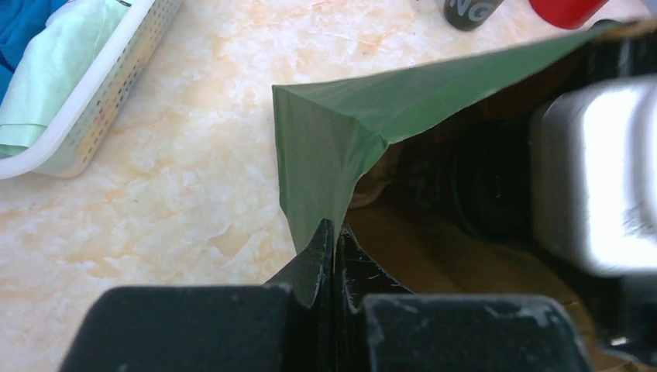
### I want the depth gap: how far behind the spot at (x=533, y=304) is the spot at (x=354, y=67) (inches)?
Around 15.8 inches deeper.

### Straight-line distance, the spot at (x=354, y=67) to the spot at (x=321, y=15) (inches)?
Estimated: 3.7 inches.

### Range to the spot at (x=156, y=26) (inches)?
Maybe 13.9 inches.

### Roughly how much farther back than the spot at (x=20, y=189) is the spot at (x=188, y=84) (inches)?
The spot at (x=188, y=84) is 2.8 inches farther back.

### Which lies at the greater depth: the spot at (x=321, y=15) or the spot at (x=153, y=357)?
I think the spot at (x=321, y=15).

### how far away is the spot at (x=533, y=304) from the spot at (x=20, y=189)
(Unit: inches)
Straight line: 16.7 inches.

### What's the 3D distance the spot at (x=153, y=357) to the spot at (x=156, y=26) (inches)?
Somewhere around 16.2 inches.

